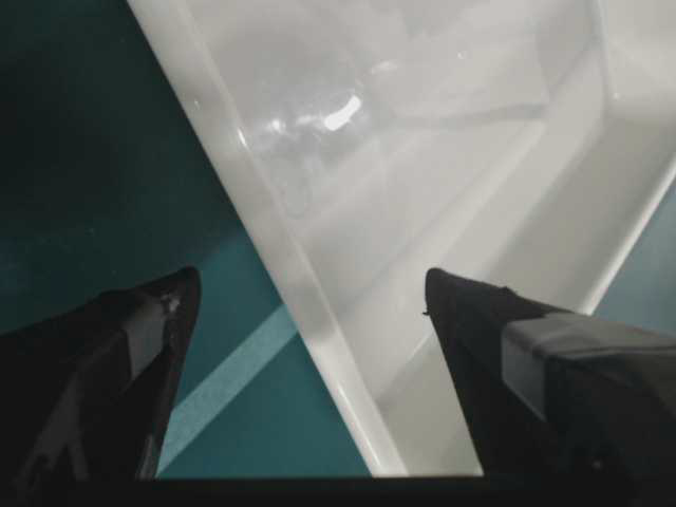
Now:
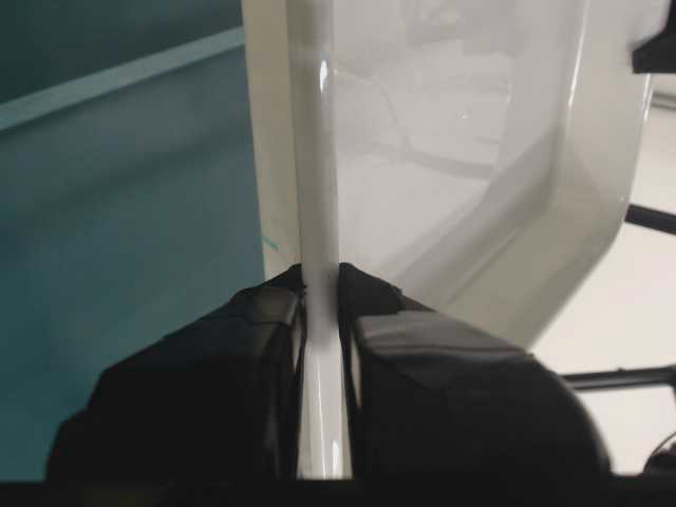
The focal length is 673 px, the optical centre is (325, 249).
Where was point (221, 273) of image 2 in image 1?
[617, 301]
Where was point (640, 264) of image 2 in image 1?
out of view
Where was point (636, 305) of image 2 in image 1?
out of view
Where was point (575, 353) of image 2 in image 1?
out of view
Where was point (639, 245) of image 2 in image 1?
out of view
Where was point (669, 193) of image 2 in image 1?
out of view
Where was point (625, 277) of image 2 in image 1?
out of view
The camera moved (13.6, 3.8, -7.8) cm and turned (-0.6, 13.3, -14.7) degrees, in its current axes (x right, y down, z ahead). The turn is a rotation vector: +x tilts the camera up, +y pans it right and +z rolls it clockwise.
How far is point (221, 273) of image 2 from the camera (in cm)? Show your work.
Match in image 1: (617, 301)
Lens distortion: small
Corrected for the turn = (617, 301) rotated by (0.6, -13.3, 14.7) degrees = (427, 339)
Shift in x = 427 - 221 = 206 px
Pixels from centre = 427 - 325 = 102 px
Depth = (focal length × move right - pixels from centre × move ahead) / shift = (673 × 13.6 - 102 × (-7.8)) / 206 = (9152.8 - (-795.6)) / 206 = 9948.4 / 206 = 48.3 cm
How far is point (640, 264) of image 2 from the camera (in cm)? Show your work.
Match in image 1: out of view, so can't triangulate
Estimated depth ≈ 127.0 cm
